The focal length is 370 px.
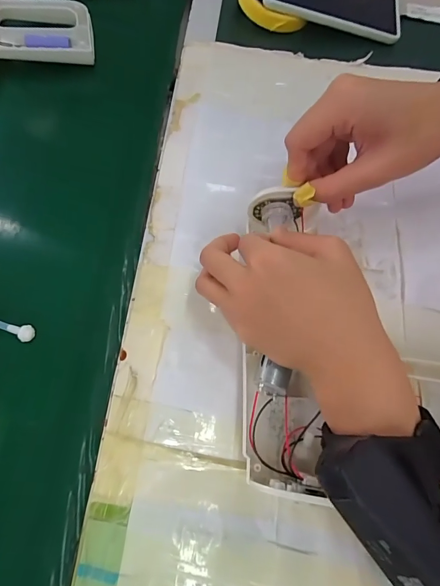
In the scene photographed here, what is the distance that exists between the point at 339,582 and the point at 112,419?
189mm

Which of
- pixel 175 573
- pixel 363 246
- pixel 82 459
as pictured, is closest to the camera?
pixel 175 573

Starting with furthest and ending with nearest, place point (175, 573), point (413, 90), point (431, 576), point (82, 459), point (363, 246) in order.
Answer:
point (363, 246), point (82, 459), point (175, 573), point (413, 90), point (431, 576)

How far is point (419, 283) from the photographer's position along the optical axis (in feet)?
1.124

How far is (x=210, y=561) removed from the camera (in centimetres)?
25.6

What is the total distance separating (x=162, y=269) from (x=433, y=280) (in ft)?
0.789

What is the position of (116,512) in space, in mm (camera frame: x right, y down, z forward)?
(-75, 154, 260)

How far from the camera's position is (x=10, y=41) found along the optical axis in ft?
1.277

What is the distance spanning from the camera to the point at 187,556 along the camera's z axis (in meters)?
0.253

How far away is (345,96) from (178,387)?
0.232 m

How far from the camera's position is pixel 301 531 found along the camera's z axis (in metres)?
0.270

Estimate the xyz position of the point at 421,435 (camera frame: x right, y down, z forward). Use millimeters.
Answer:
(101, 72, 201)

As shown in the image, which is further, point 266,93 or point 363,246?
point 266,93

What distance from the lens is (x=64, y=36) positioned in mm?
394

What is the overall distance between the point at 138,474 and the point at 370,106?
0.290 m

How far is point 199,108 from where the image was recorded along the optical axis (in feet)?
1.266

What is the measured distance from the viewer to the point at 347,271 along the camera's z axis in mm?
224

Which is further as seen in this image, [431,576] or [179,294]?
[179,294]

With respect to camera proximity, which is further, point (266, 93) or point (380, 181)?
point (266, 93)

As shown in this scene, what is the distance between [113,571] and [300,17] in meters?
0.561

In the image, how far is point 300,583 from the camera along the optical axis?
261 millimetres

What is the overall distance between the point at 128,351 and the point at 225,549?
15.4 centimetres

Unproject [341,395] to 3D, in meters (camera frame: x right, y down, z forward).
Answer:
(0.067, 0.057, 0.217)
